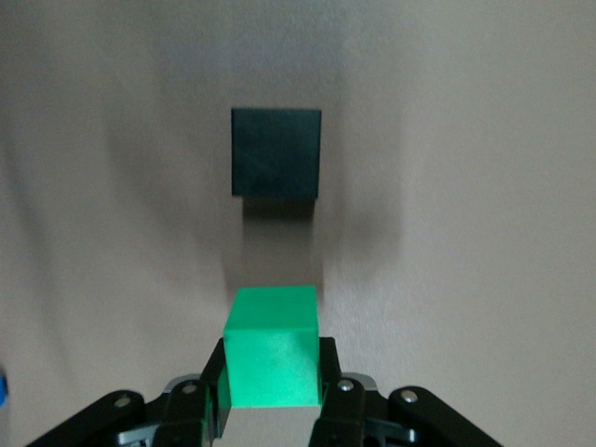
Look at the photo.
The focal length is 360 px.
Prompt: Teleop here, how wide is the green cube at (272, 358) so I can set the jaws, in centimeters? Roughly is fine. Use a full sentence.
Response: Edge to edge, the green cube at (272, 358) spans 3 cm.

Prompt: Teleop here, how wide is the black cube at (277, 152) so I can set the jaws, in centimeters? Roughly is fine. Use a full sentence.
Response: Edge to edge, the black cube at (277, 152) spans 3 cm.

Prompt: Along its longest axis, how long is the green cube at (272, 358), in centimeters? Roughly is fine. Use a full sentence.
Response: Physically, the green cube at (272, 358) is about 5 cm in length.

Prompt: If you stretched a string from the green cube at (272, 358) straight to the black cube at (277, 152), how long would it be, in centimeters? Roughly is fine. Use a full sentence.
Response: As the crow flies, the green cube at (272, 358) to the black cube at (277, 152) is 8 cm.

